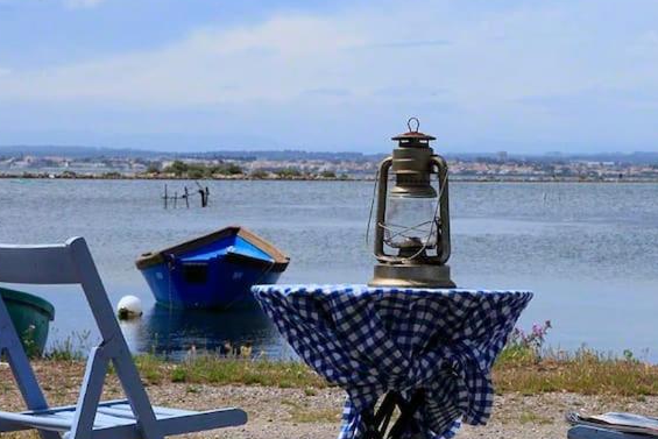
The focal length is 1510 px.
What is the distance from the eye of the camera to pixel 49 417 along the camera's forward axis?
490 centimetres

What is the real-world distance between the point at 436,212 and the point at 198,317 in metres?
24.7

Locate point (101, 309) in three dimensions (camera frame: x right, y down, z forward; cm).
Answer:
(-67, 27, 453)

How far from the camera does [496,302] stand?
5.15 metres

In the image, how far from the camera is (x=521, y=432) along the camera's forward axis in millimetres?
9827

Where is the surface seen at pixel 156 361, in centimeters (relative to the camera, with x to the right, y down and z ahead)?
(-159, 132, 1406)

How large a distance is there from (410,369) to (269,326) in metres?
23.8

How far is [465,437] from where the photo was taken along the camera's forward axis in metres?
9.59

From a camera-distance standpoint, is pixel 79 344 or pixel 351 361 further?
pixel 79 344

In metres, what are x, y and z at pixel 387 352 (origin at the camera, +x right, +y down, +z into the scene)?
(0.20, 0.45, 5.06)

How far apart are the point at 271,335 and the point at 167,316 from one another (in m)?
3.97

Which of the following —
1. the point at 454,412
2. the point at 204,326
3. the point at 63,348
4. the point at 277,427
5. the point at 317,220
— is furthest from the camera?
the point at 317,220

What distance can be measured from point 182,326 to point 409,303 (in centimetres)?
2407

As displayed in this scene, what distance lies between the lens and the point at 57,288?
1308 inches

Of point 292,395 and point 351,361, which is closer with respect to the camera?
point 351,361

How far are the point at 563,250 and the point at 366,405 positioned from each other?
48.9 metres

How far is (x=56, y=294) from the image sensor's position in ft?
102

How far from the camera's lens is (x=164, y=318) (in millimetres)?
30141

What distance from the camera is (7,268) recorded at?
478 centimetres

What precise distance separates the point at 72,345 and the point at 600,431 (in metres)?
16.2

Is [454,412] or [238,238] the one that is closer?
[454,412]

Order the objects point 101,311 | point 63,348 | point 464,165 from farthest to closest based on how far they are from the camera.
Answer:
point 63,348 > point 464,165 > point 101,311

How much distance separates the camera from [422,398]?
5339 millimetres
